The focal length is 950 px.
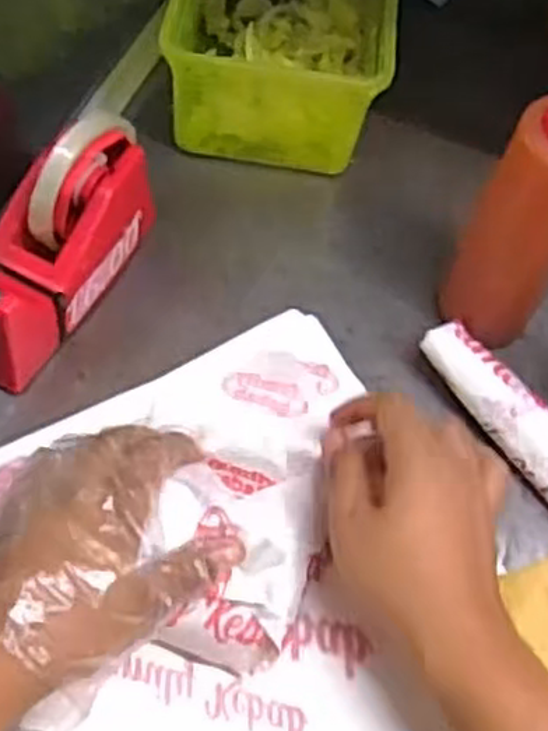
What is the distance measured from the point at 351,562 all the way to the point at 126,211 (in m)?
0.26

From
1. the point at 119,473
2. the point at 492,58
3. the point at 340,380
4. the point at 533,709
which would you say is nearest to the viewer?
the point at 533,709

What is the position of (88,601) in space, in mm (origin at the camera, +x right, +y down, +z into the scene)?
(-83, 105, 430)

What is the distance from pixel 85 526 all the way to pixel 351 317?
24.8cm

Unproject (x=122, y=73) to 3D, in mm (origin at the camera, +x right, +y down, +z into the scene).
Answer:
(-112, -215, 678)

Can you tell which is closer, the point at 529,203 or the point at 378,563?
the point at 378,563

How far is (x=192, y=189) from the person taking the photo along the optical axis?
662 millimetres

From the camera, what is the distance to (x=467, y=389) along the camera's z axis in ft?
1.89

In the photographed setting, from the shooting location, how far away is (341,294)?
2.066 ft

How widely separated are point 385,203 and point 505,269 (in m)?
0.13

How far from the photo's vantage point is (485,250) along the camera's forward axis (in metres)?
0.56

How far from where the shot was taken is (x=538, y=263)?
550 mm

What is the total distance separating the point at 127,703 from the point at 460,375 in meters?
0.26

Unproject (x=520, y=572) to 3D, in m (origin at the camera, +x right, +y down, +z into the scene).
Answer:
(0.139, 0.116, 0.550)

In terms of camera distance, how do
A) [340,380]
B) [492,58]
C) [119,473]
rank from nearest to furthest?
1. [119,473]
2. [340,380]
3. [492,58]

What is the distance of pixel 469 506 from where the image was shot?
474mm

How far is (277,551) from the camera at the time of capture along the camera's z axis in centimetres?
49.9

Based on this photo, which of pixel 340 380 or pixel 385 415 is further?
pixel 340 380

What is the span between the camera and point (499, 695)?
43.1 cm

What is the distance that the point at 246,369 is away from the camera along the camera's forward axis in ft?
1.92

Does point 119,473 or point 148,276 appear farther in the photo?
point 148,276

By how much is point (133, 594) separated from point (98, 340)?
199 mm

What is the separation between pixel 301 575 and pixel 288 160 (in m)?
0.31
